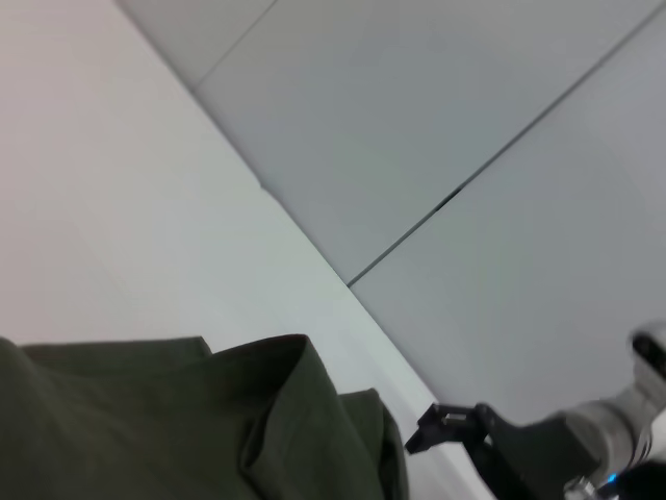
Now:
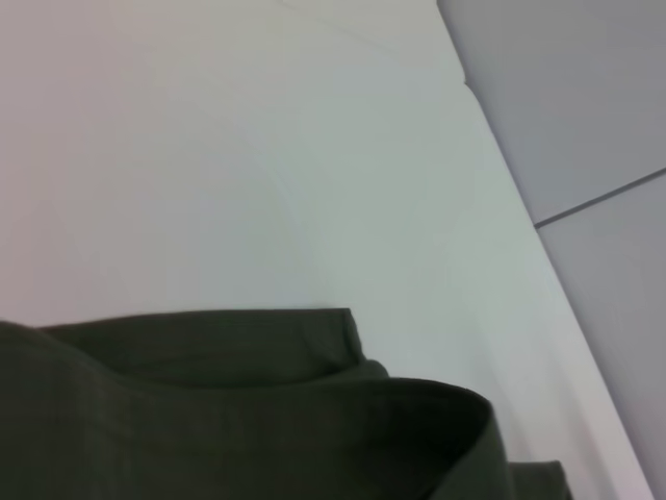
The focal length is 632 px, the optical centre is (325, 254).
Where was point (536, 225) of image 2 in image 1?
[348, 283]
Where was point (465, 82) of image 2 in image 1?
[261, 186]
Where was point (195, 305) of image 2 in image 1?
[76, 334]
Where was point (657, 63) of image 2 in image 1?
[394, 141]
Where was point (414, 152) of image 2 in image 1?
[229, 234]
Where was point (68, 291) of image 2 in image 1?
out of view
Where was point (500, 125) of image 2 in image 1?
[297, 213]
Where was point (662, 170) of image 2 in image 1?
[422, 216]
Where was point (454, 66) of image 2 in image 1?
[248, 174]
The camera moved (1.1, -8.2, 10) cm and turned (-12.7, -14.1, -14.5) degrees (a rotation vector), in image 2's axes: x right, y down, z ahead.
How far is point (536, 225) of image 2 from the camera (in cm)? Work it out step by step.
In image 1: (348, 283)
Lens distortion: small
Corrected for the turn = (348, 283) rotated by (12.7, 14.1, 14.5) degrees = (519, 167)
Parallax in y = 167 − 225 = -58 px
Pixels from centre = 167 − 254 = -87 px
Depth = (focal length × move down − pixels from centre × move ahead) / parallax = (632 × (-8.2) − (-87) × 10) / (-58) = (-5182.4 − (-870)) / (-58) = -4312.4 / (-58) = 74.4 cm
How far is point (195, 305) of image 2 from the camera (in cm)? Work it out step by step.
In image 1: (76, 334)
Lens distortion: small
Corrected for the turn = (76, 334) rotated by (12.7, 14.1, 14.5) degrees = (247, 151)
Parallax in y = 151 − 305 = -154 px
Pixels from centre = 151 − 254 = -103 px
Depth = (focal length × move down − pixels from centre × move ahead) / parallax = (632 × (-8.2) − (-103) × 10) / (-154) = (-5182.4 − (-1030)) / (-154) = -4152.4 / (-154) = 27.0 cm
